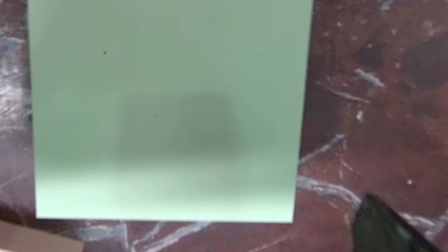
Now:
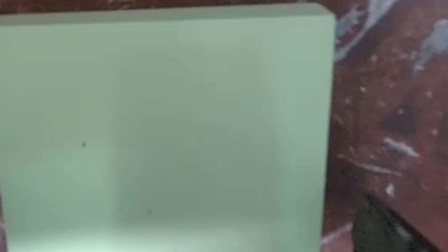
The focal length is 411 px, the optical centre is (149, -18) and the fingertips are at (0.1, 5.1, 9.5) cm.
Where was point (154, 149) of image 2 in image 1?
[162, 66]
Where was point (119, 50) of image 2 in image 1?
out of view
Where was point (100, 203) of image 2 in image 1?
[111, 117]
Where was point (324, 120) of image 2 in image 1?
[304, 51]
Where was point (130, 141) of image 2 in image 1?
[143, 57]
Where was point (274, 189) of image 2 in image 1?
[260, 103]
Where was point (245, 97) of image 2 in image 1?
[240, 20]
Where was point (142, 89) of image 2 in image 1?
[155, 9]
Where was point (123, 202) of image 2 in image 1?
[131, 118]
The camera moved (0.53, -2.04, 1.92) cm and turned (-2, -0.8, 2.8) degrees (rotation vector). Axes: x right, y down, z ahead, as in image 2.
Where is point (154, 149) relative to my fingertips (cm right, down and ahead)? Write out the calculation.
Same point in image 1: (162, 66)
Lens distortion: small
With the camera's turn undone = (162, 66) rotated by (2, 0.8, -2.8) degrees = (171, 50)
Disparity in y = 50 - 149 = -99 px
Pixels from centre = 50 - (-18) = 68 px
Depth = (focal length · move down - pixels from centre · move ahead) / disparity = (411 · (-2.04) - 68 · 1.92) / (-99) = (-838.44 - 130.56) / (-99) = -969 / (-99) = 9.8 cm
Right of the camera ≈ 0.1 cm
Down from the camera ≈ 3.7 cm
Offset = (right, down, depth) - fingertips = (0.1, 3.7, 9.8) - (0.1, 5.1, 9.5) = (0.0, -1.4, 0.3) cm
Would the fingertips close on that exact spot? maybe
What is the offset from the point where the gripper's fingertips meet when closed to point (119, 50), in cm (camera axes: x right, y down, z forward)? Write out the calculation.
Same point in image 1: out of view, so can't triangulate
Estimated depth ≈ 9.0 cm
Right of the camera = (x - centre x) · depth / focal length = (119 - 149) · 9.0 / 411 = -0.7 cm
Down from the camera = (y - centre y) · depth / focal length = (50 - (-18)) · 9.0 / 411 = 1.5 cm
Offset = (right, down, depth) - fingertips = (-0.7, 1.5, 9.0) - (0.1, 5.1, 9.5) = (-0.8, -3.6, -0.5) cm
Would the fingertips close on that exact spot? no
